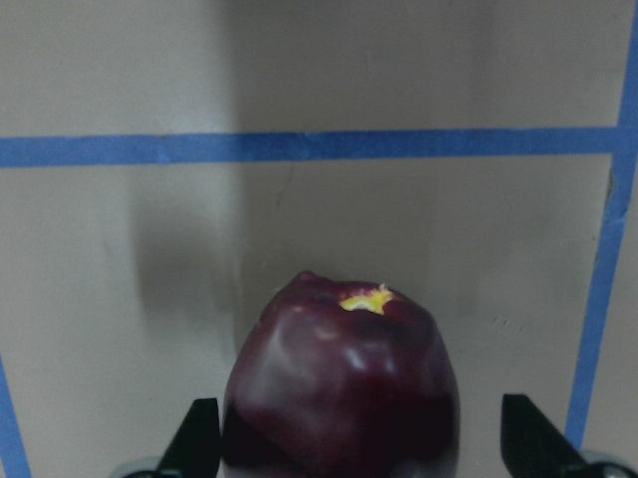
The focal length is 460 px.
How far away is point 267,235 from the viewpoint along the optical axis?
0.543 feet

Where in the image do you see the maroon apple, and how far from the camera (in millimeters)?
(340, 367), 142 millimeters

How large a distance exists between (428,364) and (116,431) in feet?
0.408

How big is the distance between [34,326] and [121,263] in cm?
4.0

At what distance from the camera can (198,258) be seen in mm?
165

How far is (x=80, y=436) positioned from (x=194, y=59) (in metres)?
0.149

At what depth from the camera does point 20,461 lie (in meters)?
0.181

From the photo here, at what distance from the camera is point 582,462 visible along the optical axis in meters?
0.110

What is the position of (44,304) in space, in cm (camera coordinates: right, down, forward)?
(-9.8, 2.2, 16.3)

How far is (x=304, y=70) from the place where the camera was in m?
0.150

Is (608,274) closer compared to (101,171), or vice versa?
(101,171)

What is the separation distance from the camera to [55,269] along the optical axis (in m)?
0.160

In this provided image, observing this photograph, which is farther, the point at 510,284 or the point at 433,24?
the point at 510,284

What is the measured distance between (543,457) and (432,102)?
112 mm

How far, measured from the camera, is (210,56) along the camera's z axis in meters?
0.145

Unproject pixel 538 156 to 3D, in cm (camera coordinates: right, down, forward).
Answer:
(7.9, -3.1, 16.9)

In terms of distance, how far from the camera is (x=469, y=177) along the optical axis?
0.552ft

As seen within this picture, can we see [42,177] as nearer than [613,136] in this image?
Yes
